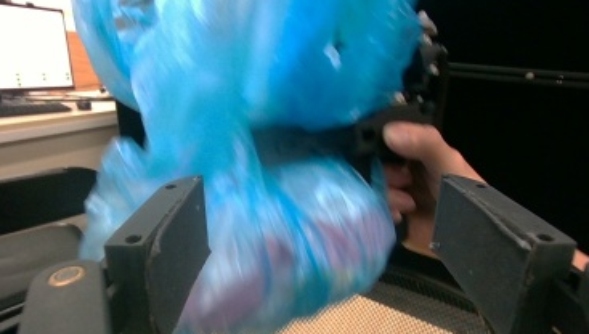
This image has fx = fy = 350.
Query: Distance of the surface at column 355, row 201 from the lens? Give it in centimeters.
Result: 19.6 cm.
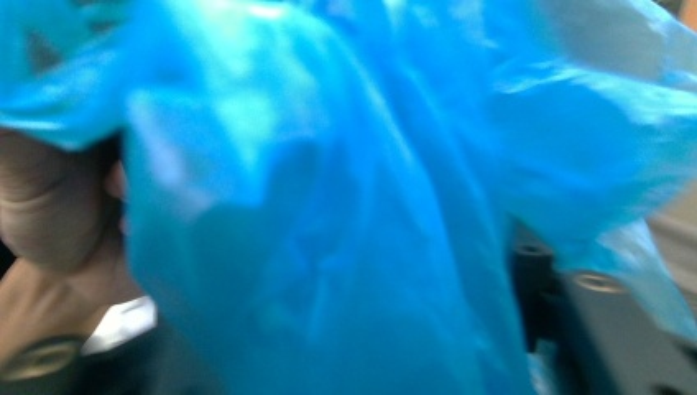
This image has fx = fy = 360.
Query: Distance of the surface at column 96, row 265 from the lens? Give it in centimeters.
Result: 15.0 cm.
